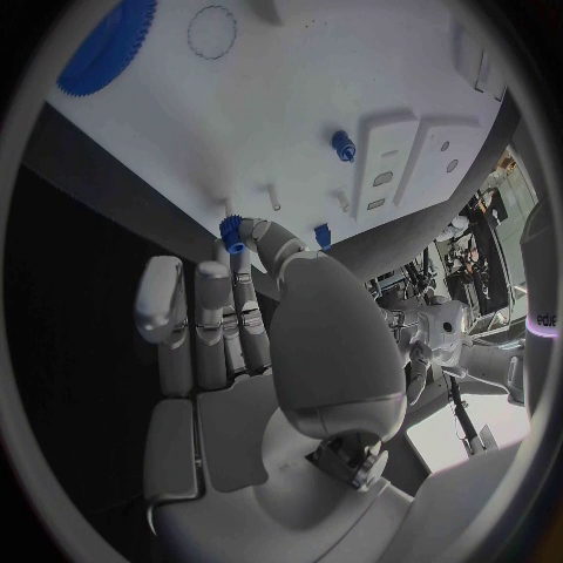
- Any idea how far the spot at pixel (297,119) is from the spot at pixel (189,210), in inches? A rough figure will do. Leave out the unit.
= 4
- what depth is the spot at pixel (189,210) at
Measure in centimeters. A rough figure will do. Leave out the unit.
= 12
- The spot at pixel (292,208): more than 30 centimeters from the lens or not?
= no
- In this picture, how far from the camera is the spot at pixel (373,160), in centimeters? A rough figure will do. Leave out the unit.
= 11
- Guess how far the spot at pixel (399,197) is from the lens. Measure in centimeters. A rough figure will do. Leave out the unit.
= 16
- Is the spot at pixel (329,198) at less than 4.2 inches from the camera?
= no
